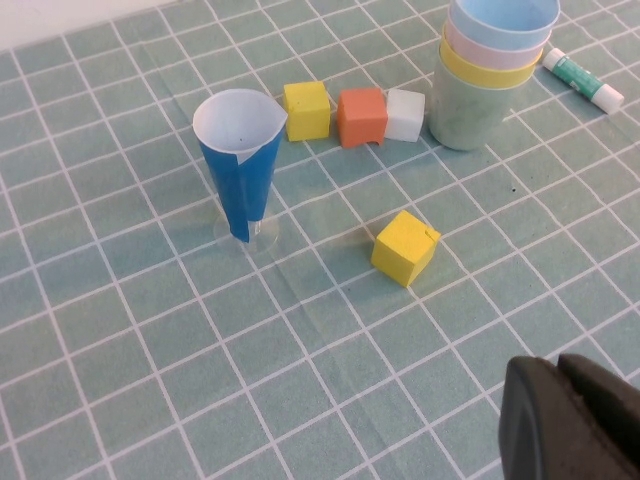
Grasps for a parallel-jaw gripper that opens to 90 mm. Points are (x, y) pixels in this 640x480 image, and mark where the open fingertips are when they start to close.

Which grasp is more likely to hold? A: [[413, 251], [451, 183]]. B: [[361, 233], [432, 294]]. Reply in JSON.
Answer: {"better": "B", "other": "finger_hits_object"}

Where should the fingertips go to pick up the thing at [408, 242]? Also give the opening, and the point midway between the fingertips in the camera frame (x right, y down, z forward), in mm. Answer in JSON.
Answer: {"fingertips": [[372, 236], [432, 280]], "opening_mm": 58, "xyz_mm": [62, 9, 472]}

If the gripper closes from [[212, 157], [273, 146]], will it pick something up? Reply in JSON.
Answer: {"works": false, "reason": "too_narrow"}

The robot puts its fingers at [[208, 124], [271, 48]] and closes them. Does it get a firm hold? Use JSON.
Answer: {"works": false, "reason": "finger_hits_object"}

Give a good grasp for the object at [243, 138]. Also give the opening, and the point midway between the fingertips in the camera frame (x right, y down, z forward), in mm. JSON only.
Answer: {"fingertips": [[181, 153], [302, 146]], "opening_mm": 78, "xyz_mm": [-51, -63, 396]}

